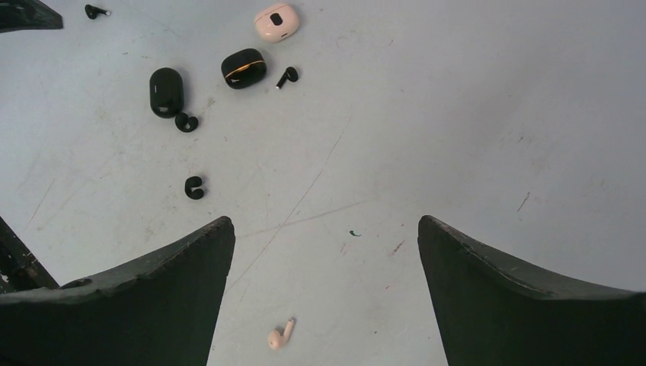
**Is the separation between the small black curled earbud at <193, 182> and the tool tip below 10 cm? Yes or no?**
no

**If the end effector travels 20 cm straight along where it's pointed, does it stop short of the black charging case at <243, 65>? Yes or no?**
yes

**Which side of the fingers is the black charging case at <243, 65> on, and how far over in cm?**
left by 9.7 cm

**What's the camera depth reading for the beige earbud at <276, 339> in cm?**
around 31.7 cm

**How far is the beige earbud at <276, 339> displaced sideways from the gripper fingers in cm?**
left by 4.7 cm

